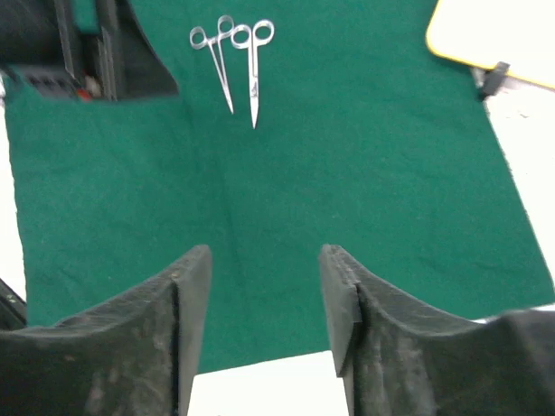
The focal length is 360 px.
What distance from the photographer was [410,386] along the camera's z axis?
0.061 meters

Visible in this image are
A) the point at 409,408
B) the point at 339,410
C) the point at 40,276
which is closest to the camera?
the point at 409,408

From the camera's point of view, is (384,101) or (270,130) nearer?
(384,101)

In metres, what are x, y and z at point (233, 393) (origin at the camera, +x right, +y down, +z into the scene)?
(-0.048, 0.202, 0.385)

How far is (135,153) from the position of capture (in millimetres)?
451

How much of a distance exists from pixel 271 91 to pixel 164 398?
1.234 feet

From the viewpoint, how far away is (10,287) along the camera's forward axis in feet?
1.559

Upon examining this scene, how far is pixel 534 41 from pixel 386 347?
1.227 ft

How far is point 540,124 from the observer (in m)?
0.347

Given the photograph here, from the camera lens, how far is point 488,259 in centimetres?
33.9

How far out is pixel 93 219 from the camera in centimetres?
45.1

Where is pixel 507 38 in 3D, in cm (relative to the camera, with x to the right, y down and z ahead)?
(21.5, -15.9, 32.5)

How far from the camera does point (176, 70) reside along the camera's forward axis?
0.454m

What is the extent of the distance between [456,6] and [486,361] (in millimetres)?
388

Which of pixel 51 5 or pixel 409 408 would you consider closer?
pixel 409 408

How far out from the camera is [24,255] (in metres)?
0.467

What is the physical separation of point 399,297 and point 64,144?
0.514 m

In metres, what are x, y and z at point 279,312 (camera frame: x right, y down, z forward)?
(0.002, 0.112, 0.380)

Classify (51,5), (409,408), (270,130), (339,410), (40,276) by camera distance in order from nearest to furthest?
(409,408) → (51,5) → (339,410) → (270,130) → (40,276)

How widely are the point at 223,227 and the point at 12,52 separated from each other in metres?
0.243

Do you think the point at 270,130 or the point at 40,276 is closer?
the point at 270,130

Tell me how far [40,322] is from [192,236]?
0.759 feet

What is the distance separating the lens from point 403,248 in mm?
359
